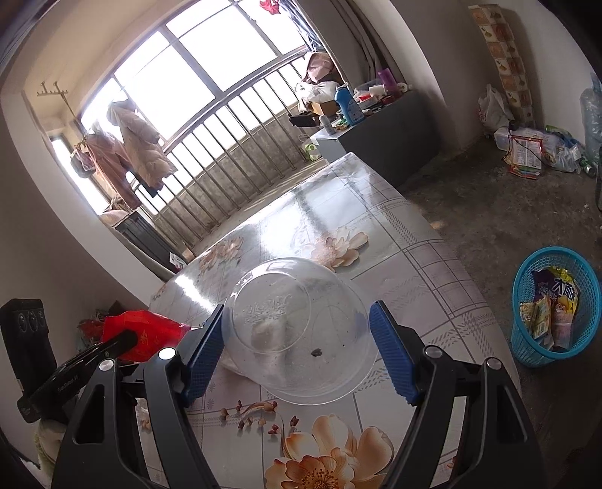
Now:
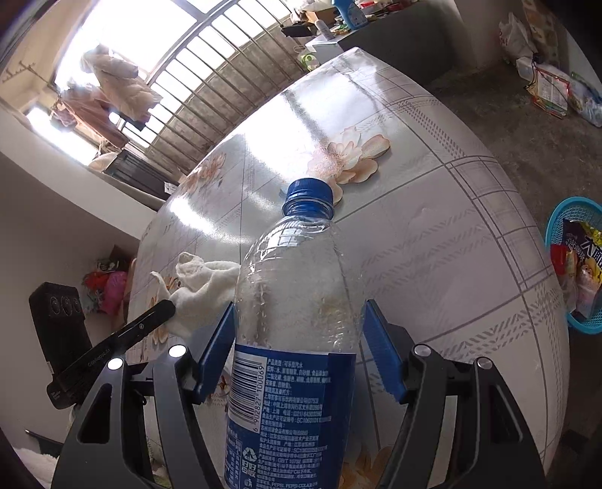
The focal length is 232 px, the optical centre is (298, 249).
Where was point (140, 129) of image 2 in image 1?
[152, 195]
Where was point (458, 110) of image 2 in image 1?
[441, 195]
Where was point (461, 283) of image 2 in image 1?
[408, 319]
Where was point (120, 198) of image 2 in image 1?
[127, 258]
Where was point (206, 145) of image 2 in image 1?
[211, 224]
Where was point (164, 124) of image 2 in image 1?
[175, 196]
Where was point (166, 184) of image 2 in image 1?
[172, 255]
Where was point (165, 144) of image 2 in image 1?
[173, 215]
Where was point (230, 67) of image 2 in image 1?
[240, 149]
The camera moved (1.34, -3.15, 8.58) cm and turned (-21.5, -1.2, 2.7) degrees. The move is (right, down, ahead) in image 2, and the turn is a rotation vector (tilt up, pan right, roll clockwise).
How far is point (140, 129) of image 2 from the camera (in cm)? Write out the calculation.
In image 1: (152, 195)
Lens distortion: too large to triangulate
Depth by eye ≈ 151.6 cm
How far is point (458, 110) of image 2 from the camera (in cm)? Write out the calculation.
In image 1: (441, 195)
Lens distortion: too large to triangulate
Depth by eye ≈ 64.4 cm
